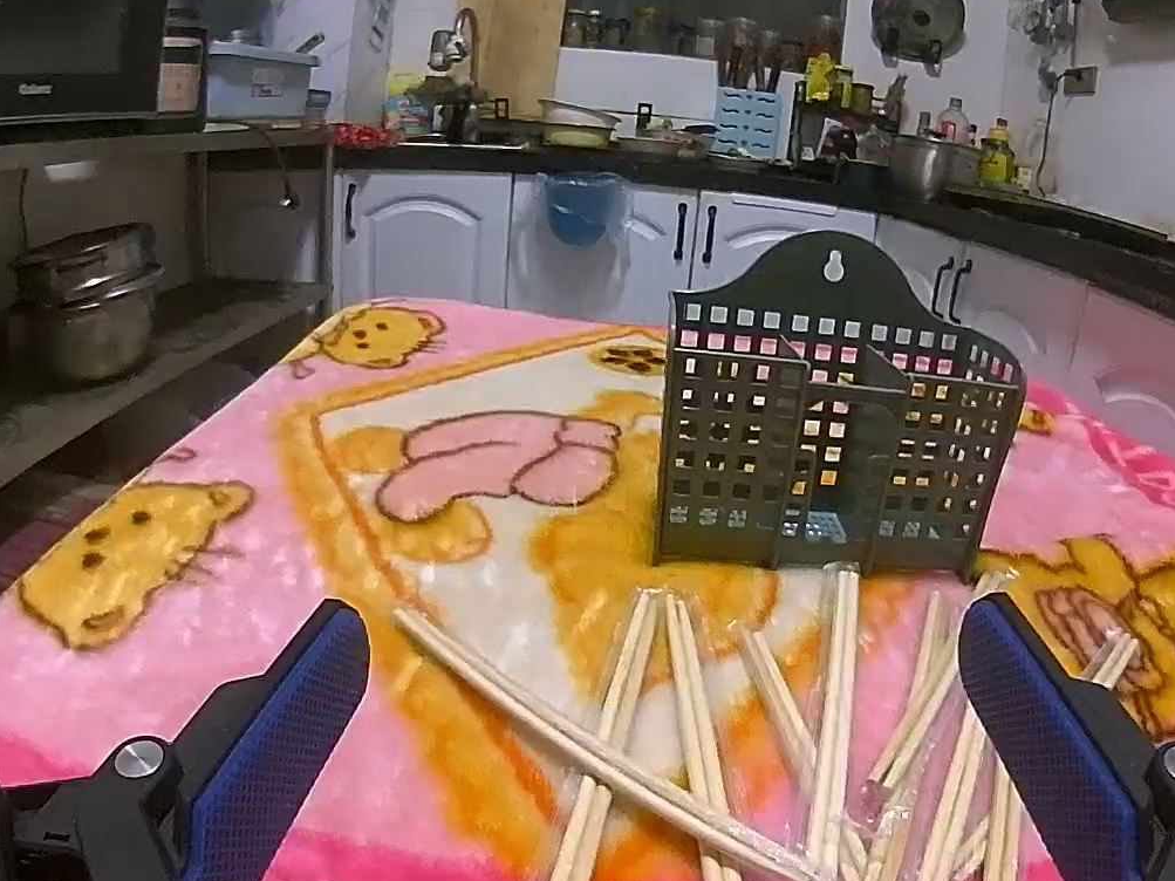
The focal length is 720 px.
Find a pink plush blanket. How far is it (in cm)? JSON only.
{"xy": [453, 459], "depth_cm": 43.5}
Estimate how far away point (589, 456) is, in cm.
45.9
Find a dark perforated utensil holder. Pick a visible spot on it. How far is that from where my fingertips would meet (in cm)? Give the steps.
Where the fingertips would meet: at (650, 604), depth ≈ 13.1 cm
Dark perforated utensil holder: at (838, 423), depth ≈ 33.9 cm
Forward = object depth - fingertip depth = 33.9 - 13.1 = 20.8 cm
Right of the fingertips ≈ 8.9 cm
Down from the fingertips ≈ -3.1 cm
Straight-line distance = √(forward² + right² + down²) = √(20.8² + 8.9² + (-3.1)²) = 22.8 cm
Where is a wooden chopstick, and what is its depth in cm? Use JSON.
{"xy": [565, 735], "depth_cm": 22.6}
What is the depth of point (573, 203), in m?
1.45
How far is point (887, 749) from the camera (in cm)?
23.4
